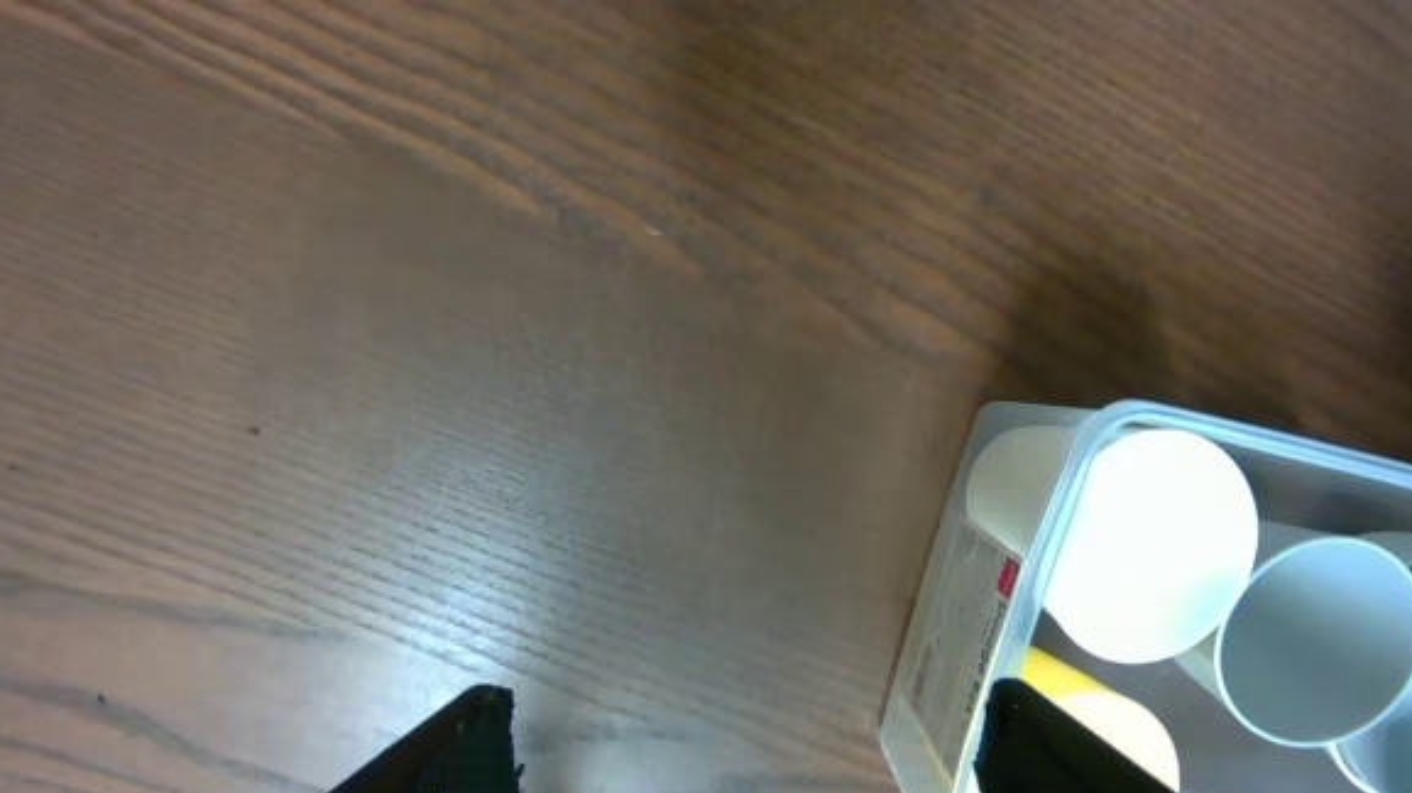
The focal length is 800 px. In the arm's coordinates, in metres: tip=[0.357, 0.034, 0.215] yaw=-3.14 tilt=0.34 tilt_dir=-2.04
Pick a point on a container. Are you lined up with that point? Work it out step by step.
Container: at (1276, 791)
Where the gripper would land: (636, 441)
Error right in the image ≈ 0.316 m
Error up in the image ≈ -0.180 m
Image right, in the arm's axes = (cos(yaw), sin(yaw)) = (cos(-3.14), sin(-3.14)) = (-1.000, -0.002)
Image up, in the arm's axes = (-sin(yaw), cos(yaw)) = (0.002, -1.000)
Move = error right × image right + error up × image up = 0.316 × (-1.000, -0.002) + (-0.180) × (0.002, -1.000) = (-0.316, 0.179) m
Goal = tip + move = (0.357, 0.034) + (-0.316, 0.179) = (0.041, 0.213) m
Distance to move = √((-0.316)² + 0.179²) = 0.363 m
Lined up (within 0.02 m)? 0.363 ≥ 0.02, so no
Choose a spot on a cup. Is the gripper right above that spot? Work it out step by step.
Cup: at (1307, 659)
Where the gripper would land: (636, 441)
Error right in the image ≈ 0.248 m
Error up in the image ≈ -0.075 m
Image right, in the arm's axes = (cos(yaw), sin(yaw)) = (cos(-3.14), sin(-3.14)) = (-1.000, -0.002)
Image up, in the arm's axes = (-sin(yaw), cos(yaw)) = (0.002, -1.000)
Move = error right × image right + error up × image up = 0.248 × (-1.000, -0.002) + (-0.075) × (0.002, -1.000) = (-0.248, 0.075) m
Goal = tip + move = (0.357, 0.034) + (-0.248, 0.075) = (0.109, 0.109) m
Distance to move = √((-0.248)² + 0.075²) = 0.259 m
Lined up (within 0.02 m)? 0.259 ≥ 0.02, so no
